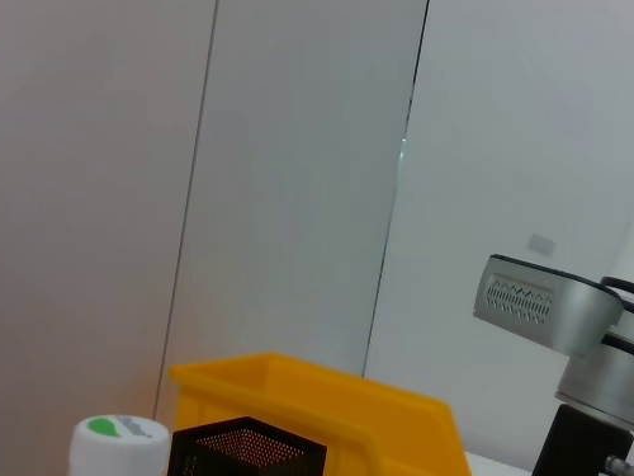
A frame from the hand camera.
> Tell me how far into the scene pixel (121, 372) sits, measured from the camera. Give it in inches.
24.0 inches
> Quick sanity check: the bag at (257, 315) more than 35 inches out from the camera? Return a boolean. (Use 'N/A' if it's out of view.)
N/A
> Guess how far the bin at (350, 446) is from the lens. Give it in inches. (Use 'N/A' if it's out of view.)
20.7 inches
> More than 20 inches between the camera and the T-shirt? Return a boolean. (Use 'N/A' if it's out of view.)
N/A
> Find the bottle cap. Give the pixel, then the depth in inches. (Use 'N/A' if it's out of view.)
(119, 441), 10.1 inches
